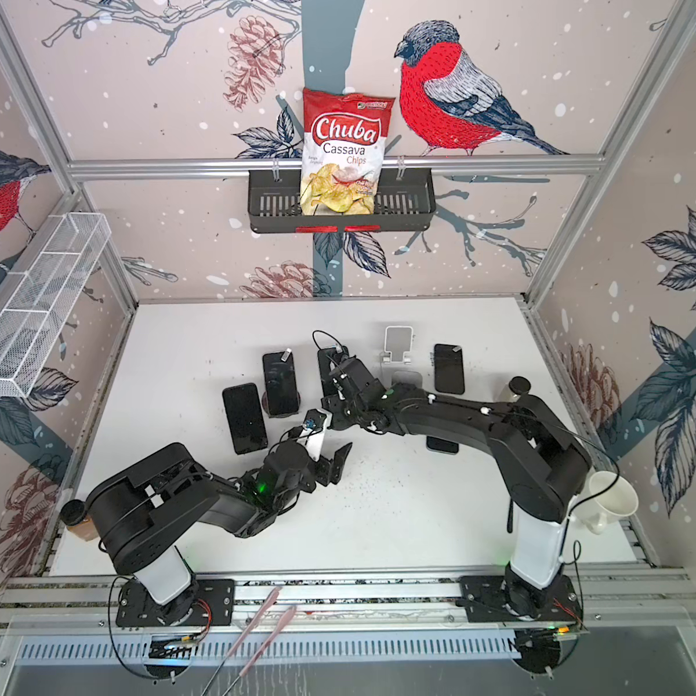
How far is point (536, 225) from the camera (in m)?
1.090
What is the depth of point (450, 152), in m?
0.960
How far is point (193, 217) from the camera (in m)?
1.071
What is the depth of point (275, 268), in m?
1.209
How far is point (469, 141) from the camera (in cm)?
93.5
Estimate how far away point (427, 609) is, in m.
0.738
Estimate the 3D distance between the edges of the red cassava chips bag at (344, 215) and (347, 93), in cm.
23.4
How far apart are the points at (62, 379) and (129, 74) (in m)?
0.666
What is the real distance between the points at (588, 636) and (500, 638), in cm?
14.1
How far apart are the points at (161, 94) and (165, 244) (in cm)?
37.0
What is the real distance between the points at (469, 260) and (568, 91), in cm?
44.9
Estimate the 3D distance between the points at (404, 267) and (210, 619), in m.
0.950
